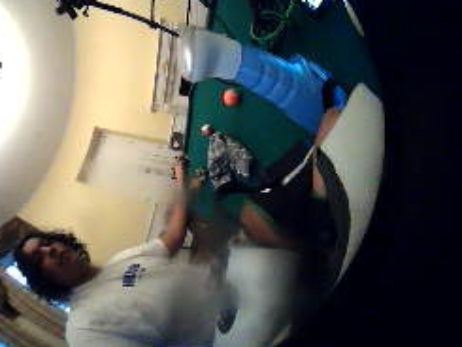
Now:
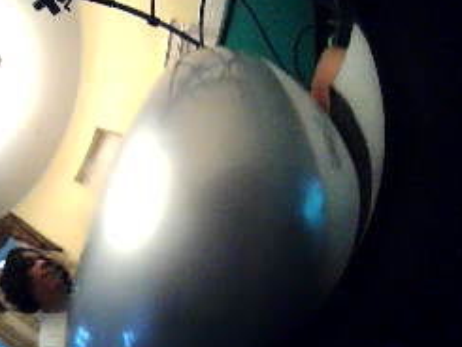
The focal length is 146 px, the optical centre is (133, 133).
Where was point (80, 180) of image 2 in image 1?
[82, 179]
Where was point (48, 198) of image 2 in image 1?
[51, 199]
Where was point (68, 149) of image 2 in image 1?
[69, 150]
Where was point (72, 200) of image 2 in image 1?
[76, 199]
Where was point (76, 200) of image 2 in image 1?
[79, 199]
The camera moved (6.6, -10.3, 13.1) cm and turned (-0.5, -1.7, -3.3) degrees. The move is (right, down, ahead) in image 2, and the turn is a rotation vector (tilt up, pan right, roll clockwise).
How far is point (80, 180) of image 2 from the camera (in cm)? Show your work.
Same point in image 1: (82, 179)
Lens distortion: small
Without the rotation = (82, 179) rotated by (0.5, 1.7, 3.3) degrees = (84, 174)
Parallax in y = 174 − 180 = -6 px, too small to triangulate
Estimated depth ≈ 338.4 cm
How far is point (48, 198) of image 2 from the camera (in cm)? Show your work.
Same point in image 1: (51, 199)
Lens distortion: too large to triangulate
Estimated depth ≈ 290.9 cm
